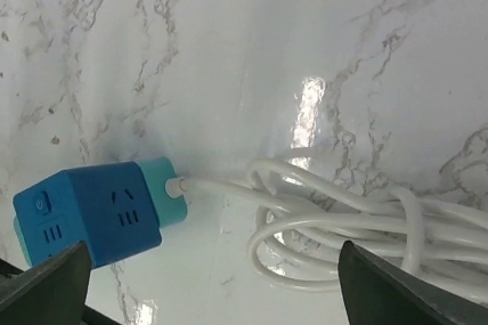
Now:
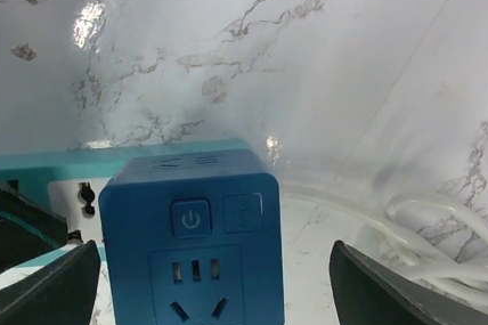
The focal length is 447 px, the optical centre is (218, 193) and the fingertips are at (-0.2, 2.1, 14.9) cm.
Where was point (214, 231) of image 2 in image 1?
[52, 208]
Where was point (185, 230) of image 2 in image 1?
[39, 211]
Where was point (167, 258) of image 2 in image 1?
[40, 229]
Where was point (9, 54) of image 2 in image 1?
[50, 143]
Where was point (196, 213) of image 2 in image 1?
[40, 200]
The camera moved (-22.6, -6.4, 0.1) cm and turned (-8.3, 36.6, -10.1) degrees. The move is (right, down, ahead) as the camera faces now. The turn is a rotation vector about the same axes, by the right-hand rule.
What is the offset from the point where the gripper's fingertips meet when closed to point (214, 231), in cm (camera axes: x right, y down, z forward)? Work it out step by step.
In image 1: (52, 208)
Lens distortion: small
Corrected for the turn = (52, 208) rotated by (8.3, -36.6, 10.1) degrees = (-468, 37)
Shift in x = -468 - 214 = -682 px
Pixels from centre = -468 - 218 = -686 px
Depth = (focal length × move right - pixels from centre × move ahead) / shift = (447 × (-22.6) - (-686) × 0.1) / (-682) = (-10102.2 - (-68.6)) / (-682) = -10033.6 / (-682) = 14.7 cm
Right of the camera = (x - centre x) × depth / focal length = (214 - 218) × 14.7 / 447 = -0.1 cm
Down from the camera = (y - centre y) × depth / focal length = (231 - 193) × 14.7 / 447 = 1.2 cm
Offset = (right, down, depth) - fingertips = (-0.1, 1.2, 14.7) - (-0.2, 2.1, 14.9) = (0.1, -0.9, -0.2) cm
Between the fingers? maybe
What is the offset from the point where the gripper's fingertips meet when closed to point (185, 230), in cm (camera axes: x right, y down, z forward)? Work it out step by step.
In image 1: (39, 211)
Lens distortion: small
Corrected for the turn = (39, 211) rotated by (8.3, -36.6, 10.1) degrees = (-509, 35)
Shift in x = -509 - 185 = -694 px
Pixels from centre = -509 - 218 = -727 px
Depth = (focal length × move right - pixels from centre × move ahead) / shift = (447 × (-22.6) - (-727) × 0.1) / (-694) = (-10102.2 - (-72.7)) / (-694) = -10029.5 / (-694) = 14.5 cm
Right of the camera = (x - centre x) × depth / focal length = (185 - 218) × 14.5 / 447 = -1.1 cm
Down from the camera = (y - centre y) × depth / focal length = (230 - 193) × 14.5 / 447 = 1.2 cm
Offset = (right, down, depth) - fingertips = (-1.1, 1.2, 14.5) - (-0.2, 2.1, 14.9) = (-0.9, -0.9, -0.4) cm
Between the fingers? yes
